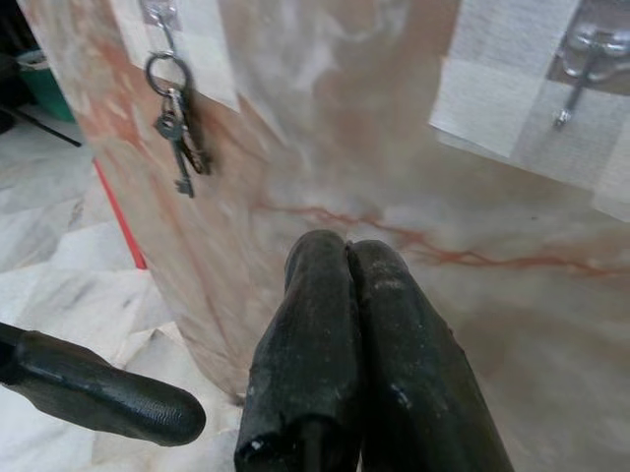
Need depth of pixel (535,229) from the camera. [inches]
6.0
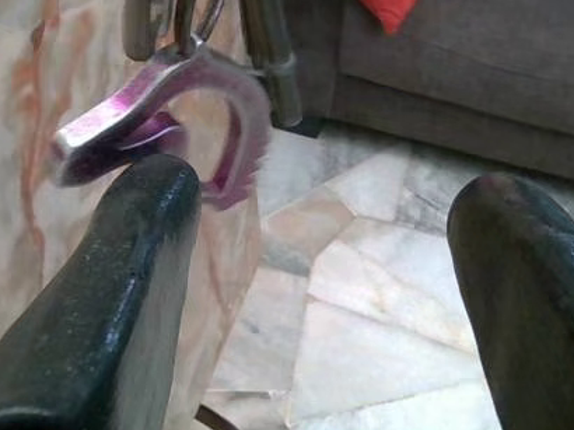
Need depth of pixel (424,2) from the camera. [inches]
37.8
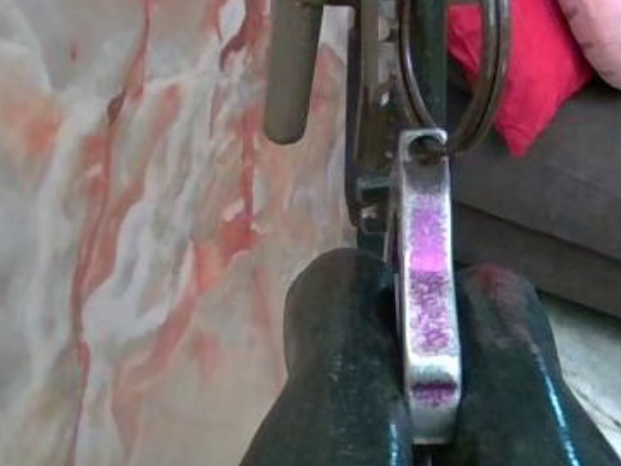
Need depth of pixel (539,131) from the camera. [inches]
37.2
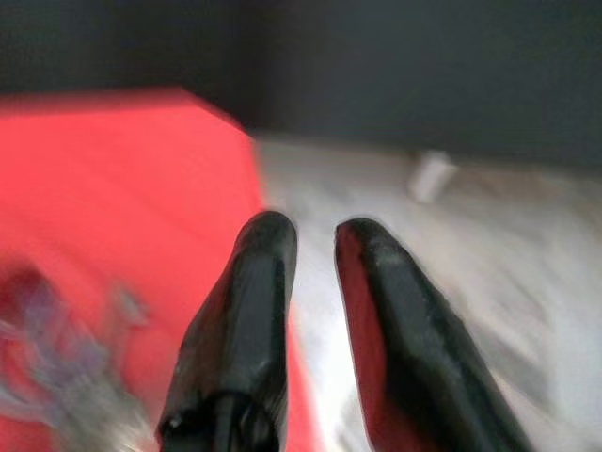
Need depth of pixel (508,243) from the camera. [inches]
30.8
